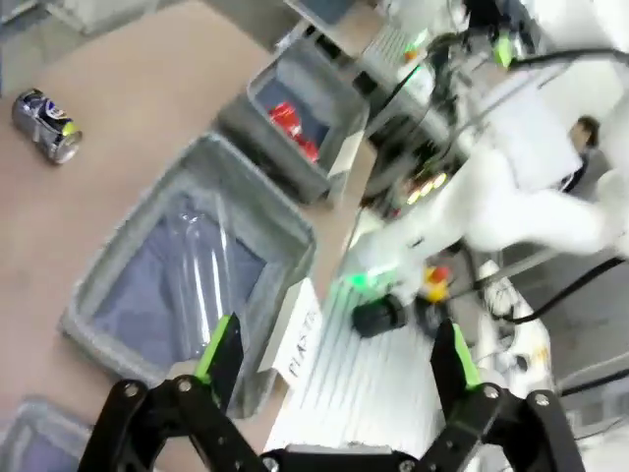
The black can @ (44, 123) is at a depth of 34.2 cm.
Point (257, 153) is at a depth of 55.2 cm.
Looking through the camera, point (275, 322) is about 44.0 cm away.
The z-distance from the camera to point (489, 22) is 32.4 cm.
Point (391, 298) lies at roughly 76.8 cm from the camera.
